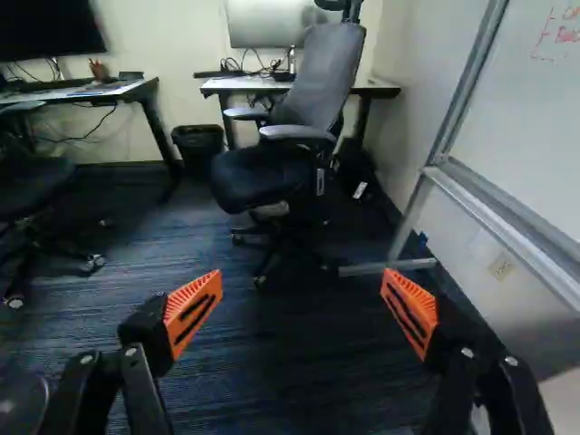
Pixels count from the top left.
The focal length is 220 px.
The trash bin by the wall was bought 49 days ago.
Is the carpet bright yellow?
No, the carpet is dark blue.
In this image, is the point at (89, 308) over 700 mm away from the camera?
Yes.
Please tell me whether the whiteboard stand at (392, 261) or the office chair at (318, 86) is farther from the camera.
whiteboard stand
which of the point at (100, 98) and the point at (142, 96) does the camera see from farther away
point at (142, 96)
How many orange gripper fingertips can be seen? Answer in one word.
Two
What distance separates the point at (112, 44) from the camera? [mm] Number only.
1405
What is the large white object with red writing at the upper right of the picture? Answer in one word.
Whiteboard
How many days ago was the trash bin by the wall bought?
The trash bin was bought 49 days ago.
